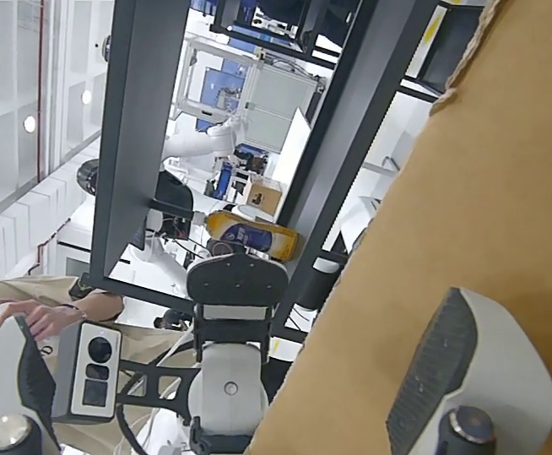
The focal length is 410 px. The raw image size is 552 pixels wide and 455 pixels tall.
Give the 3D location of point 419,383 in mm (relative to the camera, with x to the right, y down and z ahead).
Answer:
(32, 37, 92)

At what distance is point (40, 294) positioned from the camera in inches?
34.30

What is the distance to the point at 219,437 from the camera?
0.746ft

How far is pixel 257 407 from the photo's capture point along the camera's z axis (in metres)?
0.239

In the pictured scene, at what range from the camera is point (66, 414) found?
0.228m

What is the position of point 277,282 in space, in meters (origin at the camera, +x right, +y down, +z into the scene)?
(-0.001, 0.035, 0.232)

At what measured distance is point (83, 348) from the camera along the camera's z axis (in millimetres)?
250

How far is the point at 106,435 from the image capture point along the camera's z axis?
2.452 ft

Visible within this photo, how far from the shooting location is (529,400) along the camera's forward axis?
77mm

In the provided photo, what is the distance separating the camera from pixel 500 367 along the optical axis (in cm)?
8.0

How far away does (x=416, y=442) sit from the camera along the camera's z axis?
0.080 m
